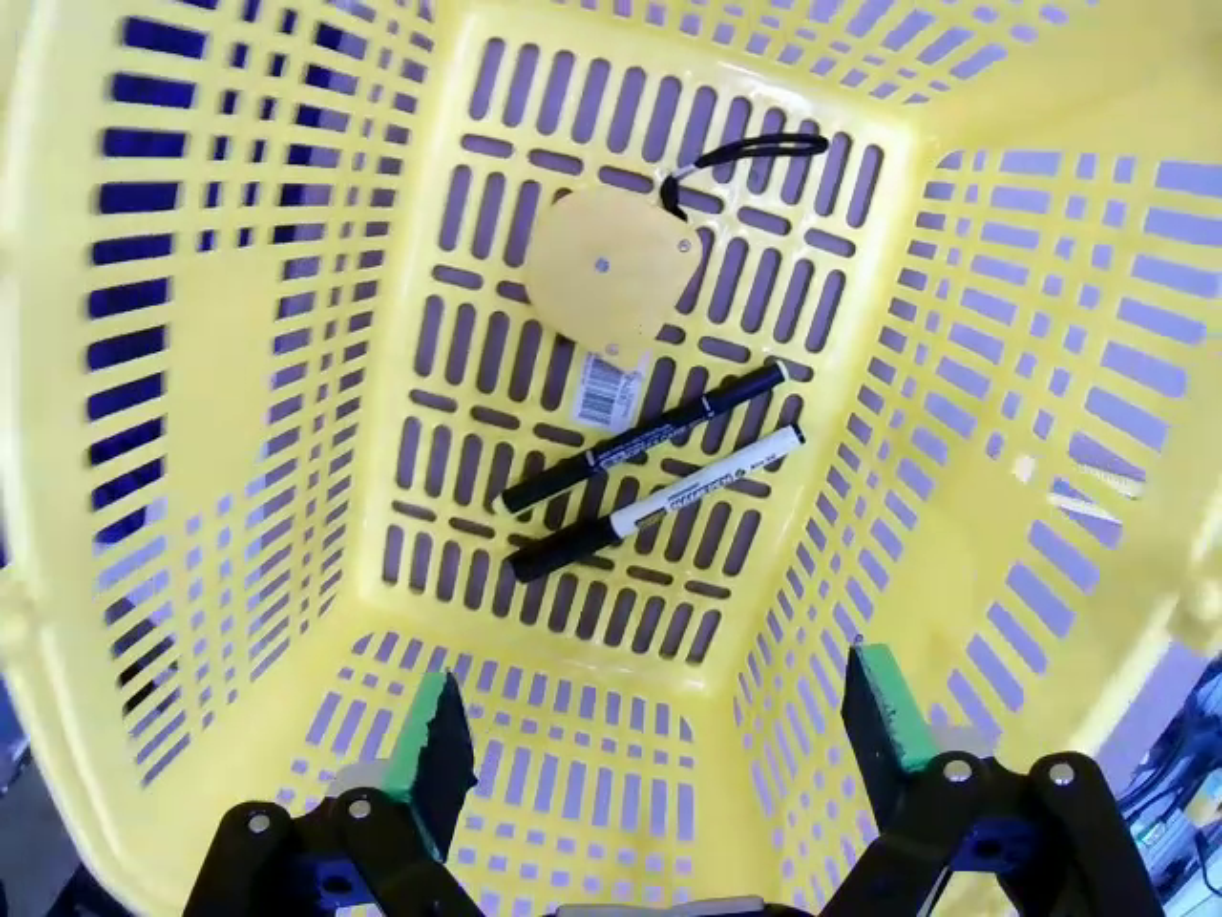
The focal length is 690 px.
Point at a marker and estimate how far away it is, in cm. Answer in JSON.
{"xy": [575, 543], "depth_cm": 29.6}
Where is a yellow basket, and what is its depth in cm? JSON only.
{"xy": [281, 371], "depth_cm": 20.4}
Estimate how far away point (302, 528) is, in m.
0.25
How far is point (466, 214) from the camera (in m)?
0.26
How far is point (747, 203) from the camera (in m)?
0.25
